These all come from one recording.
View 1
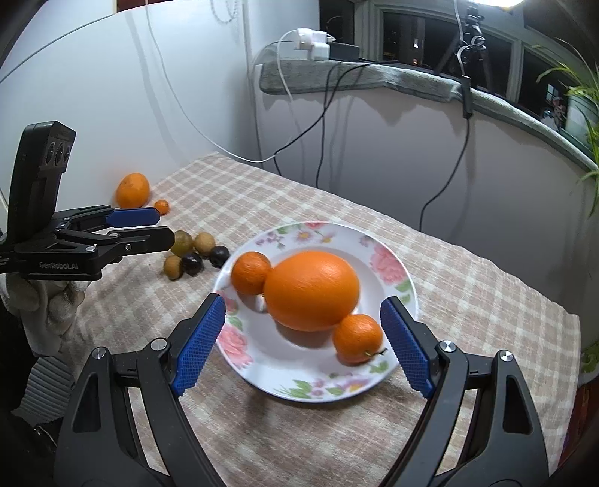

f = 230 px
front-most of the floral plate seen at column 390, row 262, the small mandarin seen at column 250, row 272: The small mandarin
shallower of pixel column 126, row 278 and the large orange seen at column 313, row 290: The large orange seen at column 313, row 290
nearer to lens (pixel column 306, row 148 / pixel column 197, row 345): Pixel column 197, row 345
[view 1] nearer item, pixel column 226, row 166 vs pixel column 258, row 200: Pixel column 258, row 200
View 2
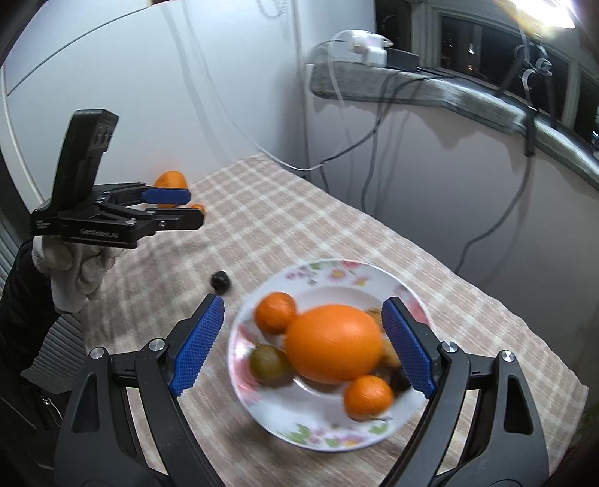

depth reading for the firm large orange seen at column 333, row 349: 140 mm
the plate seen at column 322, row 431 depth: 126 mm
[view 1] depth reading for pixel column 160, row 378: 52 mm
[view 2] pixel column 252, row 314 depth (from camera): 201 mm
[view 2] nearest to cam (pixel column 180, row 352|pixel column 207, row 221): Pixel column 180, row 352
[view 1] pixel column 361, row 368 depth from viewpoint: 147 mm
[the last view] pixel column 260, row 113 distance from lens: 462 mm
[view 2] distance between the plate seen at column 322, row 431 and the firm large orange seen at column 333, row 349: 72 mm
